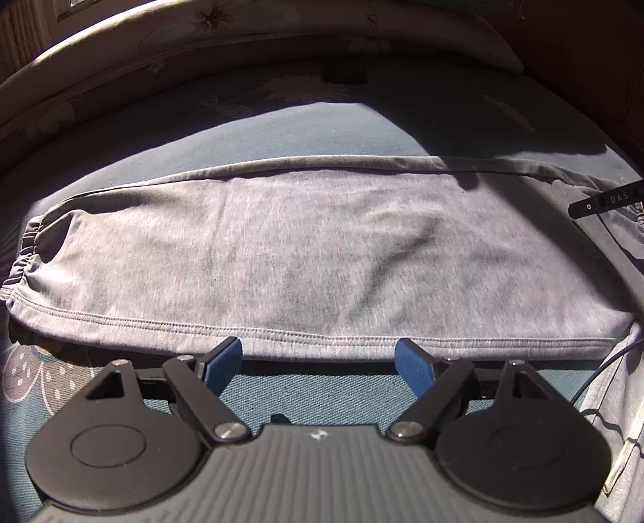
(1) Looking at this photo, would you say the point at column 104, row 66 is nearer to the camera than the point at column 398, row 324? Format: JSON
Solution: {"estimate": false}
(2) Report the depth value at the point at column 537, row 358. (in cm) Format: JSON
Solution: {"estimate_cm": 17.7}
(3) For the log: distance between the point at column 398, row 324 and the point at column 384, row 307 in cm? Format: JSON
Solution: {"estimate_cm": 1.5}
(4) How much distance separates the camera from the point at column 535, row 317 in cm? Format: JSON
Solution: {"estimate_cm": 19.6}
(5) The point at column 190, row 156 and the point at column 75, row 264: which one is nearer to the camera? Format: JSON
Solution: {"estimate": "point at column 75, row 264"}
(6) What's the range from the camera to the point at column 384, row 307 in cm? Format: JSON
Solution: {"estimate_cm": 19.9}
